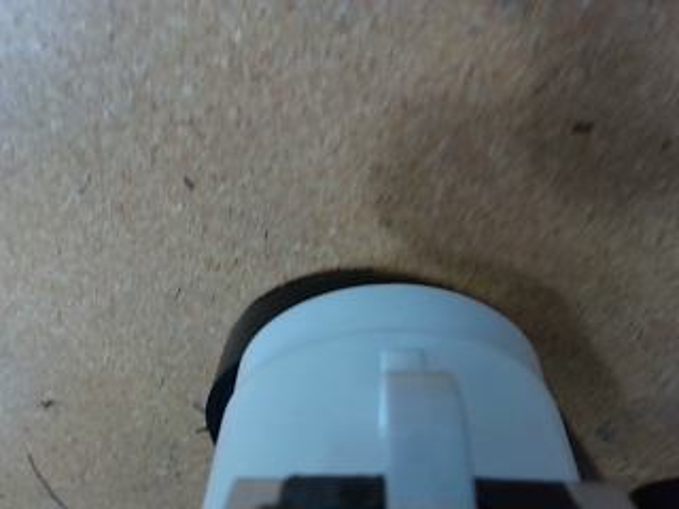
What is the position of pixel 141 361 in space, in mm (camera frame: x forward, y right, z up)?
(272, -87, -45)

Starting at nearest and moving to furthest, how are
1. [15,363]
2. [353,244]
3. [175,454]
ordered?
[353,244] → [15,363] → [175,454]

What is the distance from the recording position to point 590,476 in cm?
27.0

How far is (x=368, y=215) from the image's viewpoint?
0.688ft

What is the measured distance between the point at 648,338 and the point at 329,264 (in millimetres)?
116

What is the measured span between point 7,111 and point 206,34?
7.1 cm

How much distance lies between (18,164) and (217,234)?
66mm

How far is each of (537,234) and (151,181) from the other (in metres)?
0.125

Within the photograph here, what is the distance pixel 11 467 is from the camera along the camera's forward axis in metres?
0.342

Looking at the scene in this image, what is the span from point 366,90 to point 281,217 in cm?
5.4

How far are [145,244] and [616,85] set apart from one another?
0.519 ft

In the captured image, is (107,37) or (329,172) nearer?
(107,37)

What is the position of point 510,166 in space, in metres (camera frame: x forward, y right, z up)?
(0.193, 0.047, 0.026)

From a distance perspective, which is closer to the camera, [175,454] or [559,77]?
[559,77]

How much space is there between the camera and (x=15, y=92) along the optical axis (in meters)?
0.193

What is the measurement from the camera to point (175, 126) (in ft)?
0.641

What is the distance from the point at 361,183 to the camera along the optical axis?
20.2 cm

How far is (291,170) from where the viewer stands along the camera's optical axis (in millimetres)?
202

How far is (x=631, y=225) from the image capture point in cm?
20.2

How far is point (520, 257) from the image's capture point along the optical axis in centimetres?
21.5

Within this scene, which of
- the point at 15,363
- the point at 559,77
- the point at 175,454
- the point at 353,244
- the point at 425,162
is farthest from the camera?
the point at 175,454

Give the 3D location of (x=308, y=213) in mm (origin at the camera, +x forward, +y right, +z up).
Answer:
(212, -14, 13)

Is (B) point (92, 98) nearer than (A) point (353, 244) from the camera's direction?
Yes
